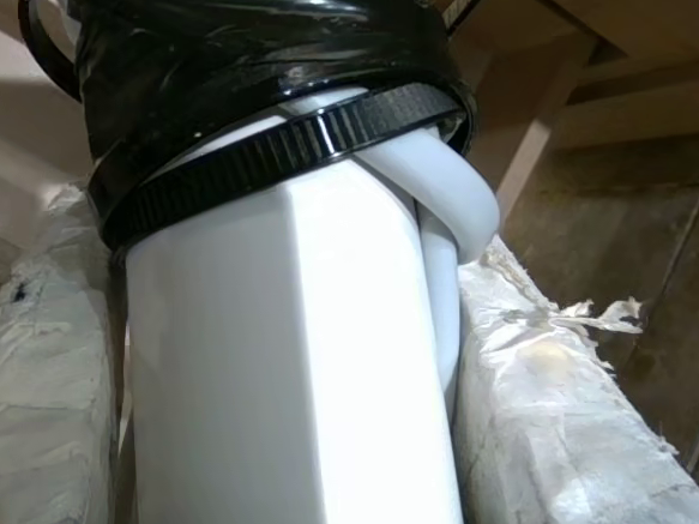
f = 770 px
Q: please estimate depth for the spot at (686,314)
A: 58.7 centimeters
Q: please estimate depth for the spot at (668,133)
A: 66.0 centimeters
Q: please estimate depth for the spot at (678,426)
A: 54.9 centimeters
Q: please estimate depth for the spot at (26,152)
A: 58.9 centimeters
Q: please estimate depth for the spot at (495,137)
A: 66.6 centimeters
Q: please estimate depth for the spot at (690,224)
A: 62.4 centimeters
